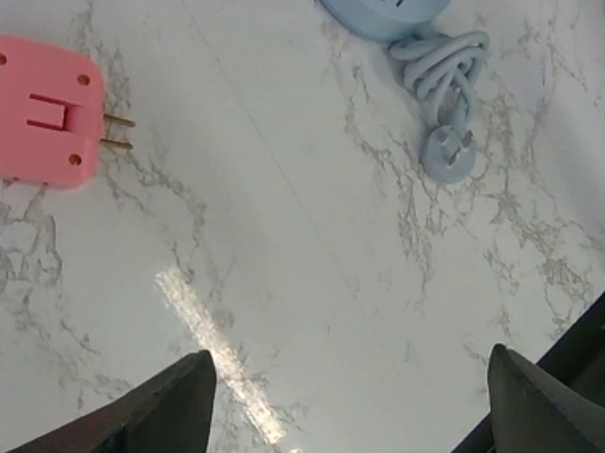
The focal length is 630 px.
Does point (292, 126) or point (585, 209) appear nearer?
point (292, 126)

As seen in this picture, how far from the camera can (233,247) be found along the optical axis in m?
0.36

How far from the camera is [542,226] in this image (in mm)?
474

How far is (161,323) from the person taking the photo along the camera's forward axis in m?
0.33

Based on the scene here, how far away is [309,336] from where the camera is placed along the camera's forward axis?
0.37 meters

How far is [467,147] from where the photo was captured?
43.9cm

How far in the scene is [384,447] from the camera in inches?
15.17

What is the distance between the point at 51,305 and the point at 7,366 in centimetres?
3.4

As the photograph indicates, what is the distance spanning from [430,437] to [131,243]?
22.9 cm

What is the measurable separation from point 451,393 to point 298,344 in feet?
0.40

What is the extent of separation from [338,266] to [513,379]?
0.27 meters

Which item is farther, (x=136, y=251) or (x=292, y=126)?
(x=292, y=126)

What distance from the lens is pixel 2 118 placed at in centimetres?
29.9

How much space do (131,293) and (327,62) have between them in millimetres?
187

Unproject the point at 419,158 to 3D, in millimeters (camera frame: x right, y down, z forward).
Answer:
(80, -46, 427)

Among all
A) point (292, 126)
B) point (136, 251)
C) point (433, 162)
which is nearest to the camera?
point (136, 251)

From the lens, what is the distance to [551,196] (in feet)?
1.58

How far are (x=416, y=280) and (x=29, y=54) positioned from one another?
25.5 cm

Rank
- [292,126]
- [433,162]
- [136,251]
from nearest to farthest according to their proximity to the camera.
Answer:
[136,251] → [292,126] → [433,162]

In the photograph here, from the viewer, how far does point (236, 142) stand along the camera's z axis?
0.37m

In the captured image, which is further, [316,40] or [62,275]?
[316,40]

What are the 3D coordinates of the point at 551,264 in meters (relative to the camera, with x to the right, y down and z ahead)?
(0.196, 0.030, 0.474)

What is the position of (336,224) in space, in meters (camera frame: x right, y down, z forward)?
(0.022, 0.000, 0.390)
